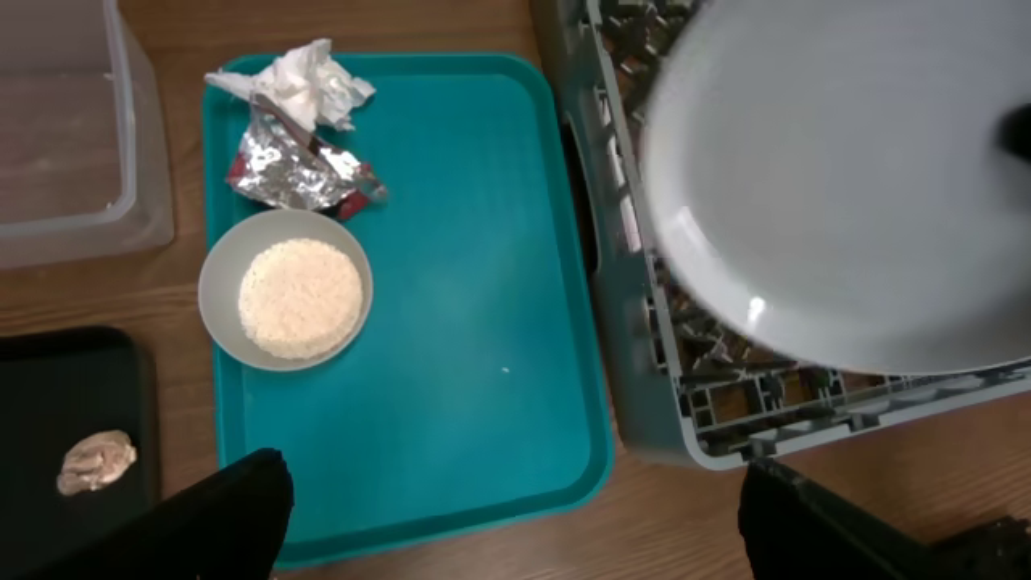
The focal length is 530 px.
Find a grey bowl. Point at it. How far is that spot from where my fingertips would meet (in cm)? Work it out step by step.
Where the fingertips would meet: at (511, 476), depth ≈ 9.5 cm
Grey bowl: at (274, 226), depth ≈ 39.7 cm
Forward = object depth - fingertip depth = 39.7 - 9.5 = 30.2 cm
Right of the fingertips ≈ -18.3 cm
Down from the fingertips ≈ -8.3 cm
Total distance = √(forward² + right² + down²) = √(30.2² + (-18.3)² + (-8.3)²) = 36.3 cm
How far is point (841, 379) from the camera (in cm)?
50.0
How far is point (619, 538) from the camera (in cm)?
44.4
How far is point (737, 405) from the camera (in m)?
0.482
